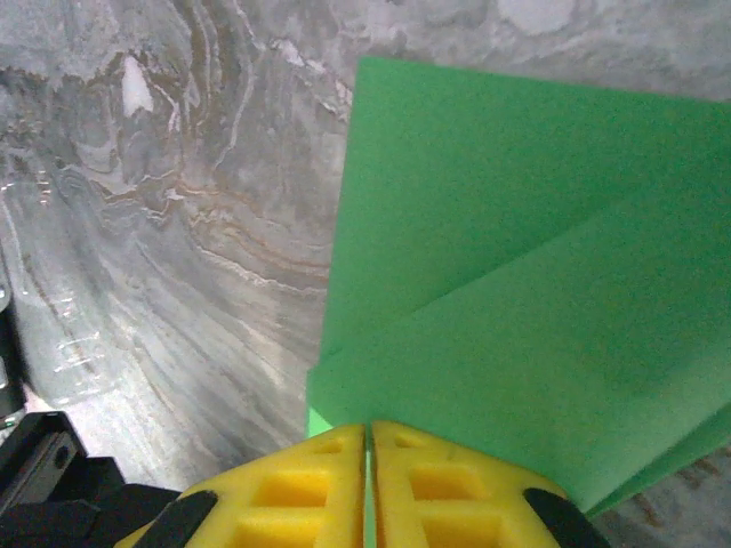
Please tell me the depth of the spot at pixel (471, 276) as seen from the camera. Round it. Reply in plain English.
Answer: Its depth is about 0.07 meters.
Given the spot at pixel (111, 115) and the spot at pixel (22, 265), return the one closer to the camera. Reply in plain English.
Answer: The spot at pixel (111, 115), by the look of it.
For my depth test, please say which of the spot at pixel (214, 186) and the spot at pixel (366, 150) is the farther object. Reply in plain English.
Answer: The spot at pixel (214, 186), I'd say.
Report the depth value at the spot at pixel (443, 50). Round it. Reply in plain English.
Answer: Approximately 0.07 meters.
